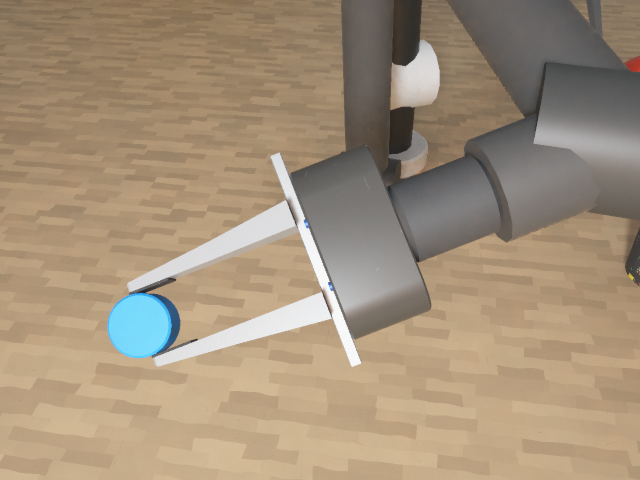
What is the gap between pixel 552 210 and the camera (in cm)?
32.3

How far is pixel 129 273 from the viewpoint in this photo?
90.8 cm

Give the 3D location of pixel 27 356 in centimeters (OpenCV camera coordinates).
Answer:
(-35.5, 14.1, 79.0)

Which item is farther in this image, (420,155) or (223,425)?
(420,155)

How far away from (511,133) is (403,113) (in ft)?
2.404

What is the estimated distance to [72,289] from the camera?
88.3cm

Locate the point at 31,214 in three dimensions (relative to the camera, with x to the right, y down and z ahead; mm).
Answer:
(-451, -40, 1017)

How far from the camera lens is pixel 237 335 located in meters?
0.331

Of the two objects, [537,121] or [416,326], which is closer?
[537,121]

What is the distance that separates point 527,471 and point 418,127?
0.719 meters

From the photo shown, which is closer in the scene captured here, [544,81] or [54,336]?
[544,81]

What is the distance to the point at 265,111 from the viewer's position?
1.280 m

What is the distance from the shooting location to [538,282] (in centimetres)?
89.0

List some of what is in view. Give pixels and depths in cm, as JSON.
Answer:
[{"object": "cylinder", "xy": [143, 324], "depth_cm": 33.3}]

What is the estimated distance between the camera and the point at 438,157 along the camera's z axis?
1144 mm

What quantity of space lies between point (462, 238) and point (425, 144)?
0.804 m

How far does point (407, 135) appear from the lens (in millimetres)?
1076

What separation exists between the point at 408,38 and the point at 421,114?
0.308 metres
